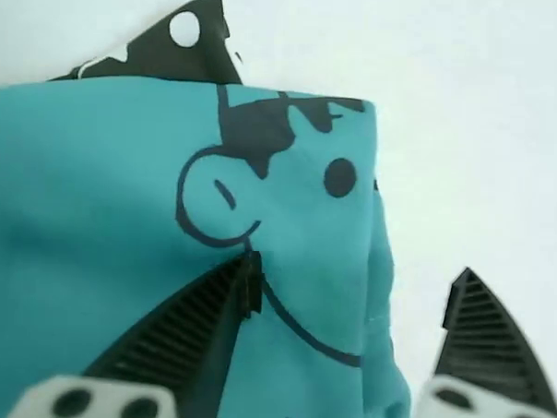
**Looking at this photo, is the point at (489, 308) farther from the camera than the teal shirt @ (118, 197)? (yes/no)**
No

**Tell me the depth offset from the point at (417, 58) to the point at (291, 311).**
-0.030 meters

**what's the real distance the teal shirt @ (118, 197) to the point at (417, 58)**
0.132 meters

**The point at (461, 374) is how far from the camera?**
0.084 meters

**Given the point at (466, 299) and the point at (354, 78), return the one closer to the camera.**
The point at (466, 299)

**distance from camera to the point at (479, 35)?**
0.178 meters

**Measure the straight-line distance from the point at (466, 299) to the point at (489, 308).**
0.006 meters

